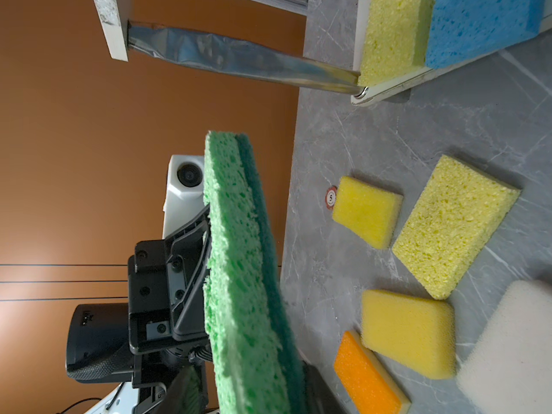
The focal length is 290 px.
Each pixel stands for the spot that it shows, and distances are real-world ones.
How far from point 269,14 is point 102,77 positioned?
1.328 ft

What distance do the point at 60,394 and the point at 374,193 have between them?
78.9 cm

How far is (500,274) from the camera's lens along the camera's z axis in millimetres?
282

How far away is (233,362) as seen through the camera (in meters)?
0.08

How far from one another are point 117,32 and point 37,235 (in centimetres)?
53.8

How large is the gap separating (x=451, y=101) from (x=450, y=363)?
0.841ft

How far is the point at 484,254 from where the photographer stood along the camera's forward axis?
0.29 meters

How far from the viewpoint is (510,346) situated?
0.813 ft

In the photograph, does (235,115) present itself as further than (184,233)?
Yes

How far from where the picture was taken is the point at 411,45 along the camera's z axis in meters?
0.29

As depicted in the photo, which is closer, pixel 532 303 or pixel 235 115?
pixel 532 303

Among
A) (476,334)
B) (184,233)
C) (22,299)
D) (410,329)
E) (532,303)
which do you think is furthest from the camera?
(22,299)

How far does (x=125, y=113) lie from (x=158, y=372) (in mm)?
534

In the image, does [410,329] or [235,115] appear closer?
[410,329]

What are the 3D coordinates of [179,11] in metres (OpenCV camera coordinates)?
(-0.214, -0.400, 0.626)

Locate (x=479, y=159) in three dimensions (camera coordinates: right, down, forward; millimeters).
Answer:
(196, -43, 306)

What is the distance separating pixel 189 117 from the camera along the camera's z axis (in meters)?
0.66

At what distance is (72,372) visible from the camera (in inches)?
8.35

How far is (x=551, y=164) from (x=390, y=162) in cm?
17.0

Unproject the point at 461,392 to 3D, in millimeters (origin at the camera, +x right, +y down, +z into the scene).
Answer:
(183, 173, 304)

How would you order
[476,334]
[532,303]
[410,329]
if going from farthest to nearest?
[410,329]
[476,334]
[532,303]

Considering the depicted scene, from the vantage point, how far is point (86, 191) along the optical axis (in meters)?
0.59

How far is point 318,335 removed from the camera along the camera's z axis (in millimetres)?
543
